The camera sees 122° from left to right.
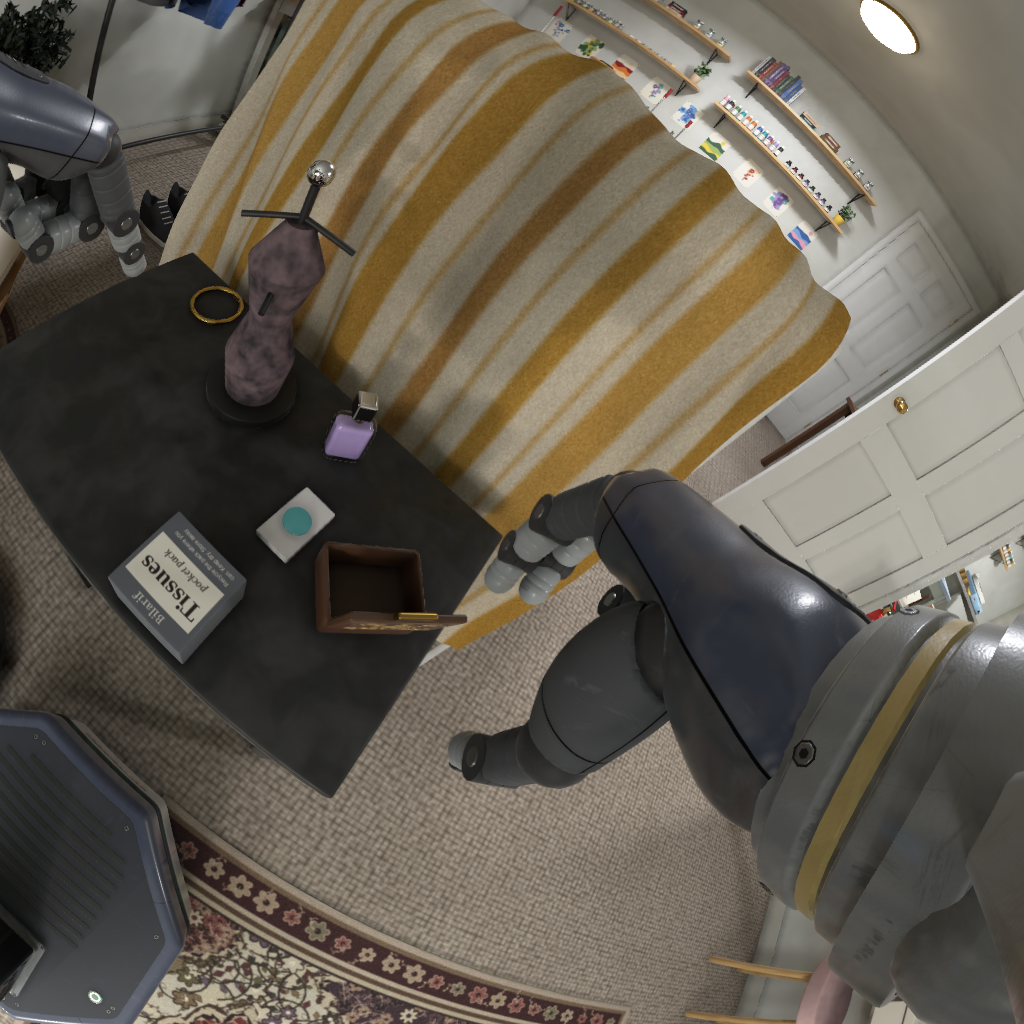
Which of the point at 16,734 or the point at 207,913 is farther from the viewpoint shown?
the point at 207,913

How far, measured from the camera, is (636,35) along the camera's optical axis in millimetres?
2075

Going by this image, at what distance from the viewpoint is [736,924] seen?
1120 mm

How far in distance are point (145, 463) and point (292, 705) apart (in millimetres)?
254

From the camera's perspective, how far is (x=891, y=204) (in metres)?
2.085

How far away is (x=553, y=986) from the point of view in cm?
77.0

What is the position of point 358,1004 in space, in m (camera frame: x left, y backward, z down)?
(0.306, -0.562, 0.982)

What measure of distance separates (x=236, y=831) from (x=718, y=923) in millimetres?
1502

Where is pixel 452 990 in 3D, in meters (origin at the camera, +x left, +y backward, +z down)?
(0.128, -0.667, 1.033)

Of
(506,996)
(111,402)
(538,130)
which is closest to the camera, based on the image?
(111,402)

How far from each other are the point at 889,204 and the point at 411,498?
12.348 feet

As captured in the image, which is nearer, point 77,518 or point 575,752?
point 575,752

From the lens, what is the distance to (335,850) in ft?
2.424

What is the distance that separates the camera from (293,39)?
0.366 m

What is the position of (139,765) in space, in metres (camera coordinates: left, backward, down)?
(0.681, -0.607, 0.463)

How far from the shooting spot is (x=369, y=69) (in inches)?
14.41

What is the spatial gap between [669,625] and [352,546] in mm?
352

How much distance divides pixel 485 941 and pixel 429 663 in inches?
27.07

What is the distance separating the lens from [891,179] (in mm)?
1975

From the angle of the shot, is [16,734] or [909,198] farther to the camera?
[909,198]

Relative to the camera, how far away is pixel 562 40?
2269 mm

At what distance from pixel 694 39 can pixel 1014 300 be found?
2666 millimetres

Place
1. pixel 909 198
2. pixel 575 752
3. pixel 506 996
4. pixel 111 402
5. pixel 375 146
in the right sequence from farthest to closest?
1. pixel 909 198
2. pixel 506 996
3. pixel 375 146
4. pixel 111 402
5. pixel 575 752
